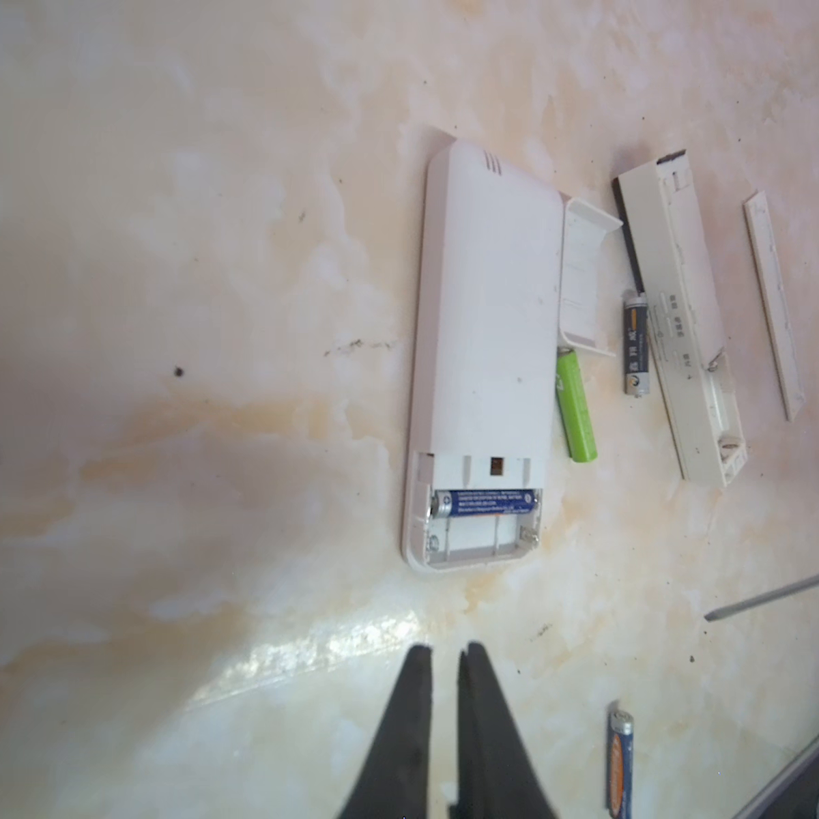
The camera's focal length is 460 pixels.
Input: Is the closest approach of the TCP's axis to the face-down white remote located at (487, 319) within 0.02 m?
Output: Nope
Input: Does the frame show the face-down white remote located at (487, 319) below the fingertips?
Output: Nope
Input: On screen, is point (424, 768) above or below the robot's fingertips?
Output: Below
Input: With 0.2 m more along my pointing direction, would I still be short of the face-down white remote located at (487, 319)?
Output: Nope
